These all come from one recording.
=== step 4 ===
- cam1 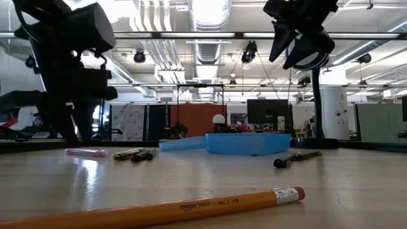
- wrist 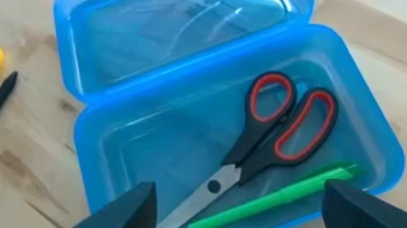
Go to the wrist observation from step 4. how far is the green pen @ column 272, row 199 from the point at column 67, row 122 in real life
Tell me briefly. Estimated: 19 centimeters.
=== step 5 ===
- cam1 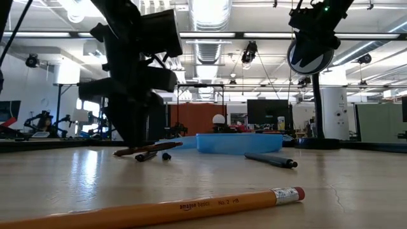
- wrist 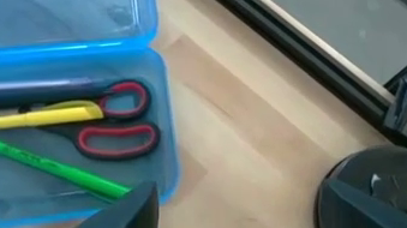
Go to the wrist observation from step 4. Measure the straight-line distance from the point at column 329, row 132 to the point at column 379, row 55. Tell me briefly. ~9 centimeters
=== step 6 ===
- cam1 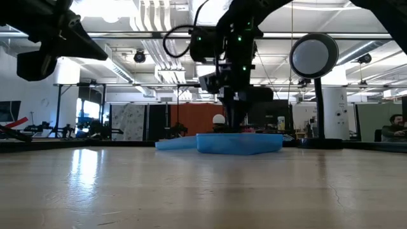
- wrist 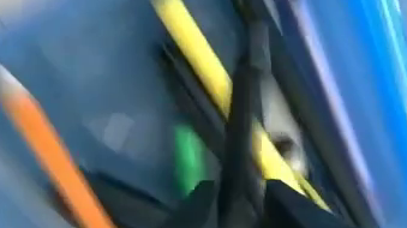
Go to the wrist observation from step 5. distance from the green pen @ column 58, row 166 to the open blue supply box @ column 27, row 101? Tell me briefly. It's about 7 centimeters.
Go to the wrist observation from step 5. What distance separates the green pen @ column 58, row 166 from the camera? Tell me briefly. It's about 32 centimeters away.
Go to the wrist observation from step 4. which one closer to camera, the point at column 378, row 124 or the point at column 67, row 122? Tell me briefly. That would be the point at column 378, row 124.
